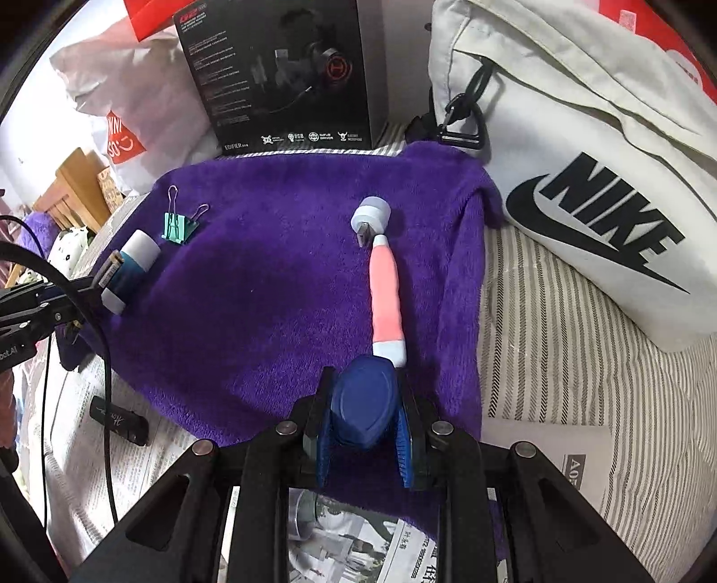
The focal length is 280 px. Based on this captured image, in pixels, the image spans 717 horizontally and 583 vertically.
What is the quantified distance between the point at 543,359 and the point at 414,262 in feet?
0.33

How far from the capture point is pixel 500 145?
0.447ft

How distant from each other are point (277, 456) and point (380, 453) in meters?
0.07

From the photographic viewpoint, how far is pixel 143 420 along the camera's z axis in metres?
0.13

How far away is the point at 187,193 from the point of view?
0.24 m

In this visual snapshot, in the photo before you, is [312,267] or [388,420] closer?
[388,420]

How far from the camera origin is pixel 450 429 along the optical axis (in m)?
0.08

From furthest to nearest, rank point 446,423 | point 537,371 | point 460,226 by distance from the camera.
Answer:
point 460,226 > point 537,371 > point 446,423

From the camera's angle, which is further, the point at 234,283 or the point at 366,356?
the point at 234,283

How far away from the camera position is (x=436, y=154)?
17.7 centimetres

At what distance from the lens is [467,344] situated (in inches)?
4.33

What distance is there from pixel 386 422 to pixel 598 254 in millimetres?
165

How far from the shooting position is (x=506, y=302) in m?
0.16

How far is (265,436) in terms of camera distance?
71 millimetres

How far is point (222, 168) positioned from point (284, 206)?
90 mm

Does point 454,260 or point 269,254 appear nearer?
point 454,260

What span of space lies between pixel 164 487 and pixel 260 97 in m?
0.33

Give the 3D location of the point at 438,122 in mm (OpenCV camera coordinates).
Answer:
(58, -145, 179)

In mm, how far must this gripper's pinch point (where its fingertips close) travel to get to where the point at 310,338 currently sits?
43

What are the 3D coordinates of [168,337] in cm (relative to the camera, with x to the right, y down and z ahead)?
(-14.3, 2.3, 16.2)

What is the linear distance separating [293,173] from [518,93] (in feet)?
0.60

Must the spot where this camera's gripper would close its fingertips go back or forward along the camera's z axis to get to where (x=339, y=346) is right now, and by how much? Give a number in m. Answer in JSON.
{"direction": "forward", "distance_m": 0.019}

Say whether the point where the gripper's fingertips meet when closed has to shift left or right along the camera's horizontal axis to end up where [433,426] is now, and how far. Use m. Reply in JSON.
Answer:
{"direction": "right", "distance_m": 0.020}

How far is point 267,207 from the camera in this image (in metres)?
0.22

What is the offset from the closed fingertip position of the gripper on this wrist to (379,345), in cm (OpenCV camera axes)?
(0.6, -1.7, 0.5)

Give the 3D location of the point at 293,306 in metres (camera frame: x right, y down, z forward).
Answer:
(-0.044, 0.001, 0.164)

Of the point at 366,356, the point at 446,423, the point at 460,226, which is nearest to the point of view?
the point at 446,423
